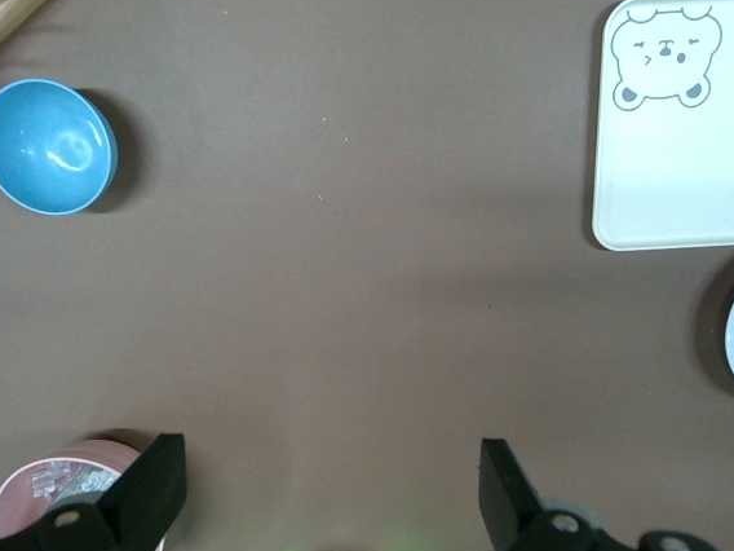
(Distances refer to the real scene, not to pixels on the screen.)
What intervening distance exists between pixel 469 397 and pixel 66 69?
1.970ft

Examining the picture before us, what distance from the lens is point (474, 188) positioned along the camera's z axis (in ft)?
1.865

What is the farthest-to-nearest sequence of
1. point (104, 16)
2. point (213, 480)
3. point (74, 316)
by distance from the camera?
point (213, 480) > point (74, 316) > point (104, 16)

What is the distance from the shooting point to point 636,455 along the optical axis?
651mm

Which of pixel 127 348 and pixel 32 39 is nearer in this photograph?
pixel 32 39

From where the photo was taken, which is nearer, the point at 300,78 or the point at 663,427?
the point at 300,78

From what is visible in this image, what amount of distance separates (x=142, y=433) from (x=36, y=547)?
61.7cm

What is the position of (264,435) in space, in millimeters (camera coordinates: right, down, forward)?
(-133, 207, 648)

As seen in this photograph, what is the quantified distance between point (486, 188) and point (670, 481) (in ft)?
1.536

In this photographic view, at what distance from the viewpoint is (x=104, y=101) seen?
0.548 m

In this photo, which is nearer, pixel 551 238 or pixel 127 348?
pixel 551 238

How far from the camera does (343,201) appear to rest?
57.3cm

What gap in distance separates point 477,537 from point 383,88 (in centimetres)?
59.5

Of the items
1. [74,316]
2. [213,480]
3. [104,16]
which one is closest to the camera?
[104,16]

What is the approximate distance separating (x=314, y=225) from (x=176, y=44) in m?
0.243

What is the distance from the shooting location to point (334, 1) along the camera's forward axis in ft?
1.714

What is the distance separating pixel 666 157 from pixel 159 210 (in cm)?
57.7

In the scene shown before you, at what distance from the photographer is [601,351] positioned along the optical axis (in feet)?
2.020

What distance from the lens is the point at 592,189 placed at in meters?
0.567

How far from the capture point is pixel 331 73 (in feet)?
1.770

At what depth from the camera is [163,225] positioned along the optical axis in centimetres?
58.1

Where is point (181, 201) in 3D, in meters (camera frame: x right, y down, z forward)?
(-0.214, -0.086, 0.575)

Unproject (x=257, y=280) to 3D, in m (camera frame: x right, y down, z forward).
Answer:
(-0.130, 0.005, 0.597)
